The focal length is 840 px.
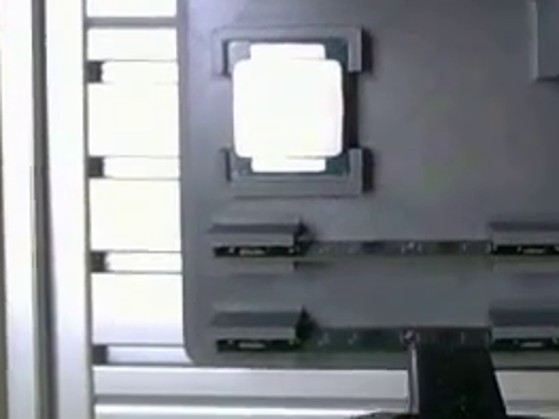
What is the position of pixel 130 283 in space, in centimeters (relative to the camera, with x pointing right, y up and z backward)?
(-6.1, -3.1, -36.5)

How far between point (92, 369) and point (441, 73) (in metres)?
0.193

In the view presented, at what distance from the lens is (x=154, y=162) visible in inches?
14.12

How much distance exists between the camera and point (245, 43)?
12.86 inches

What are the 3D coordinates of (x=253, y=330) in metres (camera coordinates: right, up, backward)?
(-0.009, -0.046, -0.328)

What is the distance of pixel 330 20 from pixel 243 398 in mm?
162

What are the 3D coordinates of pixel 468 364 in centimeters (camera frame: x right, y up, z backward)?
(3.3, -2.7, -14.4)

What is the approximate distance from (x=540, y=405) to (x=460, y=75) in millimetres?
142

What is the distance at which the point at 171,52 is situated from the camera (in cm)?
34.9

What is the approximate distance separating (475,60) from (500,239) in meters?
0.072

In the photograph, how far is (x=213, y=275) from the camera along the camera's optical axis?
353 mm

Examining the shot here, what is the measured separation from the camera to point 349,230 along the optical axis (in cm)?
34.1

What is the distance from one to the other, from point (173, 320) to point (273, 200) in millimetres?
68

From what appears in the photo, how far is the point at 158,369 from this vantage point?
0.369 meters

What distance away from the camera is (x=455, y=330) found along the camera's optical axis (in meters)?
0.337

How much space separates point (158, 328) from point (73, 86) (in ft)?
0.353

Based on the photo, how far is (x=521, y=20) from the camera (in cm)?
31.8

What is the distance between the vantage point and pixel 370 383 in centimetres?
35.5
